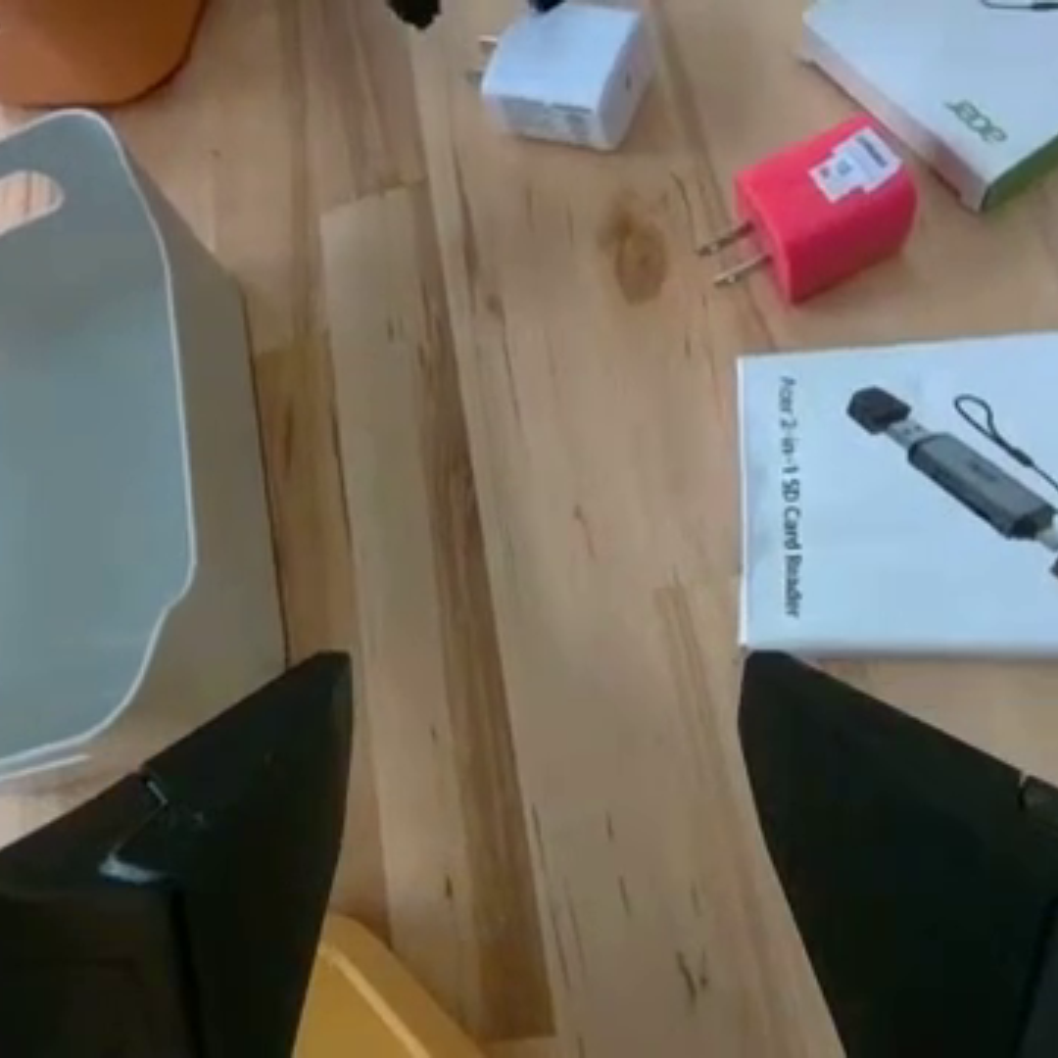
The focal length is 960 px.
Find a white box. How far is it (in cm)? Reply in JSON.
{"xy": [889, 574], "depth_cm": 24.5}
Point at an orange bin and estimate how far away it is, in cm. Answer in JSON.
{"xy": [39, 54], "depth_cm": 37.3}
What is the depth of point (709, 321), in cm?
29.8
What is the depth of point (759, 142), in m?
0.310
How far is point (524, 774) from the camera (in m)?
0.276
